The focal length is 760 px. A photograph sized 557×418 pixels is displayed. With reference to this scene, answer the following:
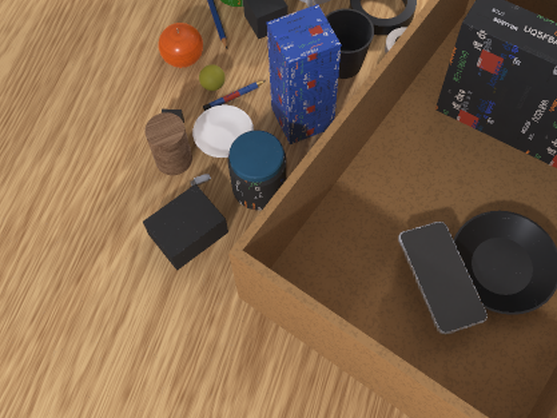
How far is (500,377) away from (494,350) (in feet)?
0.113

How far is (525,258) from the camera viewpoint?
40.96 inches

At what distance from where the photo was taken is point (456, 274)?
1003mm

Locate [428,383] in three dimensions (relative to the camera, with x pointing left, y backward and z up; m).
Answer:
(-0.158, -0.814, -0.185)

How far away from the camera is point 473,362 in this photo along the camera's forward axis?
3.245 feet

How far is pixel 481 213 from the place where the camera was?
3.522 feet

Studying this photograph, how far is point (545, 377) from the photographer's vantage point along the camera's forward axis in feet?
3.213

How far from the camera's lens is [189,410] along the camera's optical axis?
3.202 feet

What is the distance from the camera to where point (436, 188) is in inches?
42.92

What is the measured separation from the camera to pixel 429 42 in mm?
1111

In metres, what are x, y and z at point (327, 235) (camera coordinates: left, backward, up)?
(-0.069, -1.065, -0.037)

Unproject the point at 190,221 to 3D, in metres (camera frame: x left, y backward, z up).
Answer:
(0.118, -1.028, -0.016)

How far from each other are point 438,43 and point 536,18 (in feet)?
0.773

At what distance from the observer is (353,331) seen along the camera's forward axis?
83.9cm
